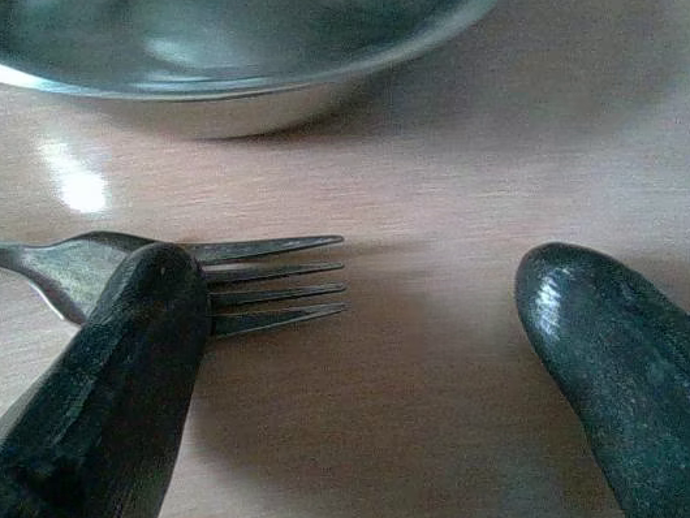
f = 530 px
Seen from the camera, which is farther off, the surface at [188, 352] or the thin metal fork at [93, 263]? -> The thin metal fork at [93, 263]
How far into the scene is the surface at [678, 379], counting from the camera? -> About 6.4 cm
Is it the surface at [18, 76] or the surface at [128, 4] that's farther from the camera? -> The surface at [128, 4]
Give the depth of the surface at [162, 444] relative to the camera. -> About 7.1 cm
